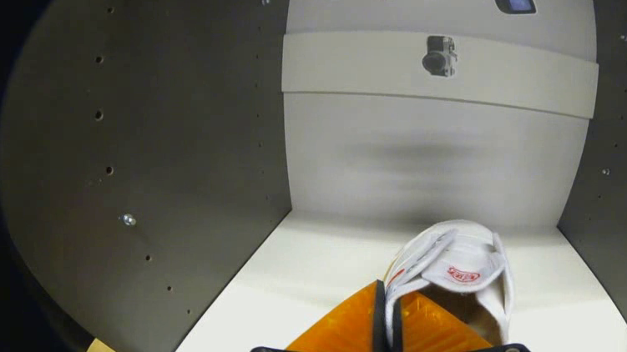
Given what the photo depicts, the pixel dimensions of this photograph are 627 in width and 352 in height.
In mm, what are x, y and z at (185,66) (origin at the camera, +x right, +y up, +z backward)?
(-88, 77, -150)

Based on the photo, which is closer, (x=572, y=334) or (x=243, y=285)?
(x=572, y=334)

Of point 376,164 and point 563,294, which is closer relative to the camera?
point 563,294

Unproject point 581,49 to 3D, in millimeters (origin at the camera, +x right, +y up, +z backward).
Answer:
(251, 151, -142)

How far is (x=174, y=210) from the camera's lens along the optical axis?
6.32 inches

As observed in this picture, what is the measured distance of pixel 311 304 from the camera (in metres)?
0.19

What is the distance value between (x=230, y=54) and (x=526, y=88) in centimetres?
26.4

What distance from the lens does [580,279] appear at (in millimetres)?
142

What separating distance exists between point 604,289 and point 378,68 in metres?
0.33

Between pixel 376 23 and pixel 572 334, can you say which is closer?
pixel 572 334

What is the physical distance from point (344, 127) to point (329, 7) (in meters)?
0.14

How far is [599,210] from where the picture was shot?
5.87 inches

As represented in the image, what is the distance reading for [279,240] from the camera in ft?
0.90

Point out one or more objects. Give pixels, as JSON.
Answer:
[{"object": "white shoe", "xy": [463, 269]}]

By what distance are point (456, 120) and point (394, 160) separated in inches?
3.03

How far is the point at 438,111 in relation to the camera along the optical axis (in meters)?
0.23

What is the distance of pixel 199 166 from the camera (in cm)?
18.2

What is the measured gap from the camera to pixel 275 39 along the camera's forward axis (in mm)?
240
